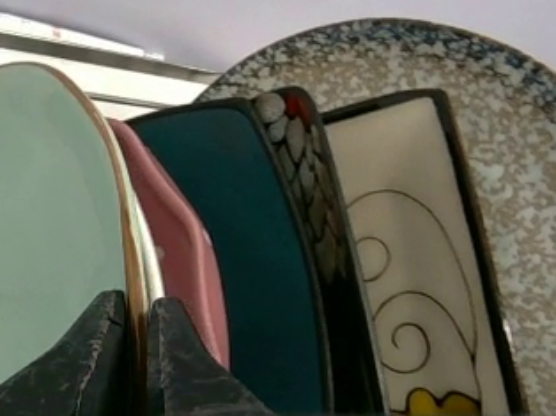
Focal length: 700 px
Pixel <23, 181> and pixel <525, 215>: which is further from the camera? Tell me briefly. The farther one is pixel <525, 215>.
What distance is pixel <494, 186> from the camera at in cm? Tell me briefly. Pixel <494, 186> sits about 32.1 centimetres away.
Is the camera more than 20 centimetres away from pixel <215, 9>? yes
